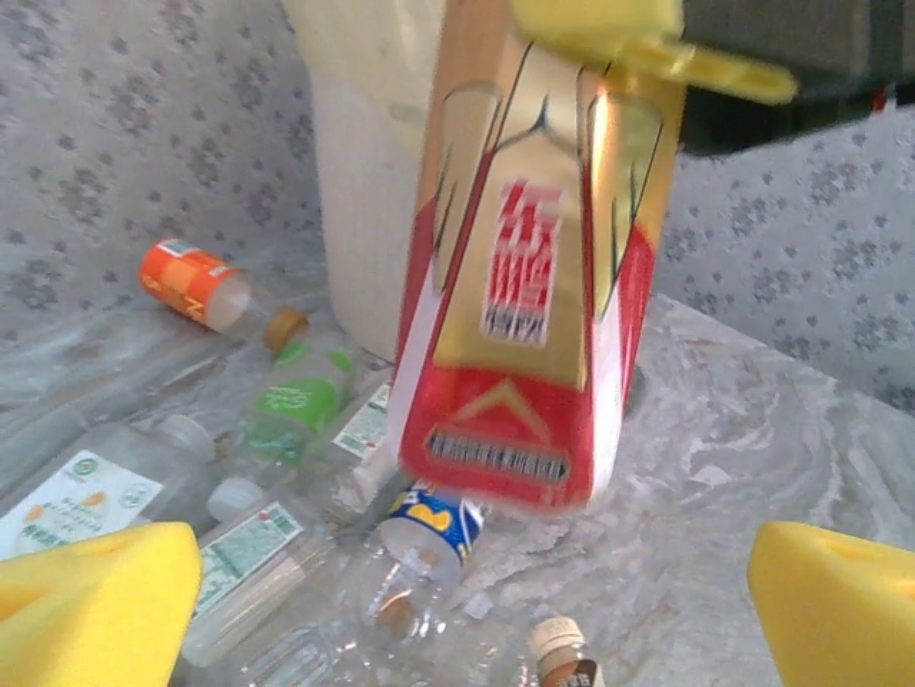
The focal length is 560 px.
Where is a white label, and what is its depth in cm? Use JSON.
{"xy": [93, 497], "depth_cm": 32.1}
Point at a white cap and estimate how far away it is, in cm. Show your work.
Position in the image: (236, 494)
Edge pixels: (211, 515), (250, 481)
Apparent span = √((250 - 211)² + (515 - 481)²) = 52 px
Physical span ≈ 3.0 cm
Distance = focal length × physical span / apparent span = 560 × 3.0 / 52 = 32.3 cm
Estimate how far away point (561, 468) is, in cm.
14.3
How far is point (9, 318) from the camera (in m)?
0.47
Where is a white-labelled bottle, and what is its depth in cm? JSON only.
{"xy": [125, 475], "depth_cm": 33.3}
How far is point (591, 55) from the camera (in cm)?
12.0
